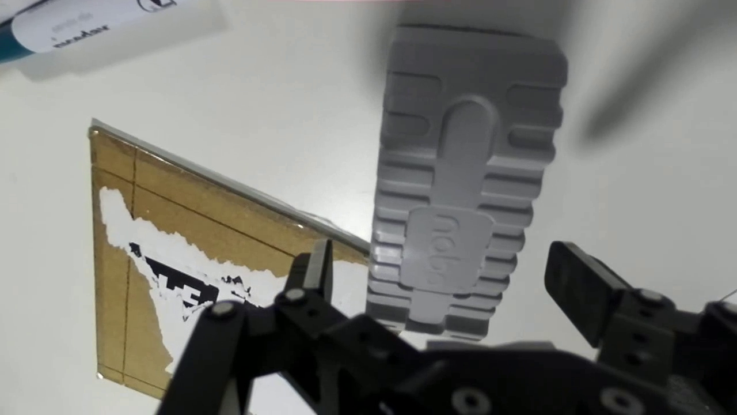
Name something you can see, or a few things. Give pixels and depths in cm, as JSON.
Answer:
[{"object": "grey ribbed block", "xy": [460, 190], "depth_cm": 13.6}, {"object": "teal-ended pen", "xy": [75, 28], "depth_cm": 16.5}]

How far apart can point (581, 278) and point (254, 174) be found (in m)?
0.158

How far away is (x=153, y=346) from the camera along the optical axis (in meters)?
0.332

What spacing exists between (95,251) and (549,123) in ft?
0.957

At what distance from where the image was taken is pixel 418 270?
155mm

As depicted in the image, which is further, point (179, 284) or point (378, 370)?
point (179, 284)

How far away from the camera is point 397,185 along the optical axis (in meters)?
0.138

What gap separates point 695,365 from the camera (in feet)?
0.342

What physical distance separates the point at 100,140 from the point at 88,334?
0.716ft

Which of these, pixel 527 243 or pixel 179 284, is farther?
pixel 179 284

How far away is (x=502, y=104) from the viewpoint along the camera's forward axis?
12.3 centimetres

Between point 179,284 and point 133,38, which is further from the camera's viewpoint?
point 179,284

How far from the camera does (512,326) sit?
0.787 feet

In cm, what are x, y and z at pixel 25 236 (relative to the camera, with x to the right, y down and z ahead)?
(-24.0, 2.1, 28.1)

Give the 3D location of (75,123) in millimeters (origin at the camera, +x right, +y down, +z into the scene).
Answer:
(-155, -45, 214)

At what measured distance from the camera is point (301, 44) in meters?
0.166

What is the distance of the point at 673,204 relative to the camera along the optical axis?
6.94 inches

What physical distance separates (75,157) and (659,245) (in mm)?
314
